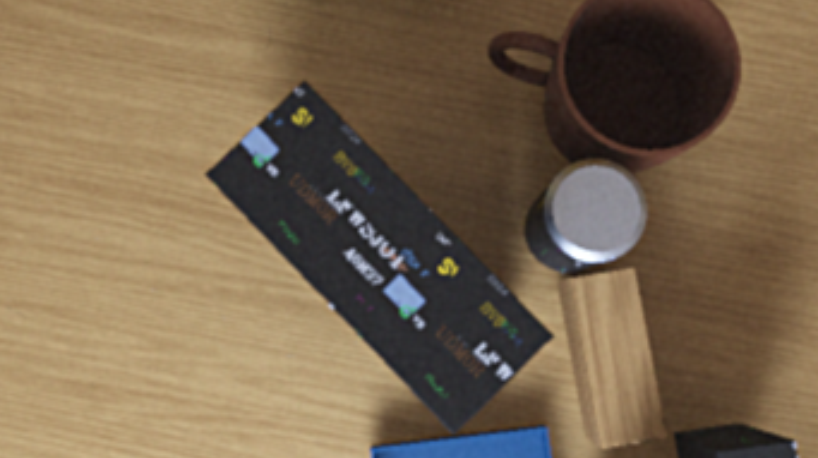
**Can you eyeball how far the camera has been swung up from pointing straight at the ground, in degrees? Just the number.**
5

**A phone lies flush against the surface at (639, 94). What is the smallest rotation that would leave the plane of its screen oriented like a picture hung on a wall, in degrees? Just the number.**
90

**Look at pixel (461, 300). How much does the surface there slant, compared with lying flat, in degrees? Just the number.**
0

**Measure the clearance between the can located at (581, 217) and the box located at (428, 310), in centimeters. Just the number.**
4

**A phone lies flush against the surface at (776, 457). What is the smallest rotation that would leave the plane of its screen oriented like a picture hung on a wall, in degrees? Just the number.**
90

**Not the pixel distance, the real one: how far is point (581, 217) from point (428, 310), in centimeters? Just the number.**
14

